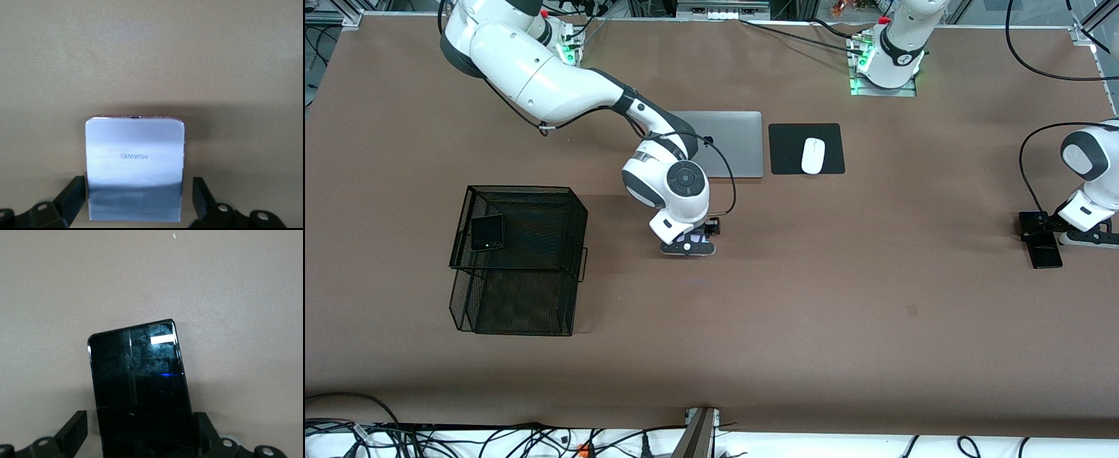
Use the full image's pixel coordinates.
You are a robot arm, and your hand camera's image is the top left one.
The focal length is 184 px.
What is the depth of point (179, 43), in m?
0.143
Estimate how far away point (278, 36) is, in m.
0.145
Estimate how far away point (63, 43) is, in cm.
13.9
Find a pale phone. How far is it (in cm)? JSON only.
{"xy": [135, 166], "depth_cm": 12.9}
